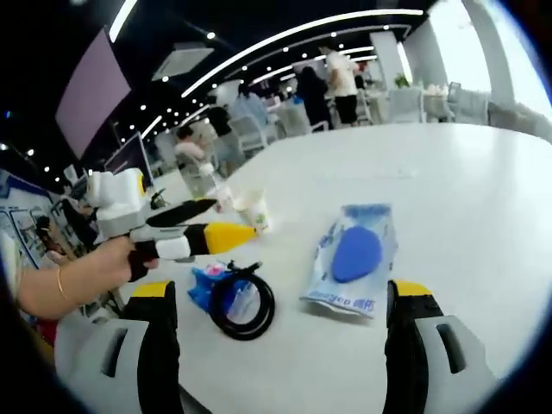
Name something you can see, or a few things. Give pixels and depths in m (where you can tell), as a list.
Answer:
- white table [449,181]
- sponge pack [348,260]: 0.253 m

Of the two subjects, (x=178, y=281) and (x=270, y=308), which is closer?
(x=270, y=308)

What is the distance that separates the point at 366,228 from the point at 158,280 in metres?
0.50

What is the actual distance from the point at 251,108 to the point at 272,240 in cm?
273.1

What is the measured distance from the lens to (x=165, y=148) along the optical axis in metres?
4.25

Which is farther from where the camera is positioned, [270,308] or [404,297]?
[270,308]

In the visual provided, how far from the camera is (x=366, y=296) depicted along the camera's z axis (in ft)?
0.64

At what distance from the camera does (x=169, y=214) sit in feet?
0.67

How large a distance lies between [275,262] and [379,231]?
0.619ft

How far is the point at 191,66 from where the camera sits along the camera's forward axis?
2.52 m

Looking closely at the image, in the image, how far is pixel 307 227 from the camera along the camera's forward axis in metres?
0.37

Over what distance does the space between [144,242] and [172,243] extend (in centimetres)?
3.5

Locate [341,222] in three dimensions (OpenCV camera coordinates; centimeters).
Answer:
(11.4, 3.5, 32.5)

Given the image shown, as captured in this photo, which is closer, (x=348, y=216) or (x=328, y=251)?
(x=328, y=251)

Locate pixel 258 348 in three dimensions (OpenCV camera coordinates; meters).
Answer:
(-0.028, 0.194, 0.187)

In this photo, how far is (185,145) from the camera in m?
2.19

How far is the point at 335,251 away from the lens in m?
0.28

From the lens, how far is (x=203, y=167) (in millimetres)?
373
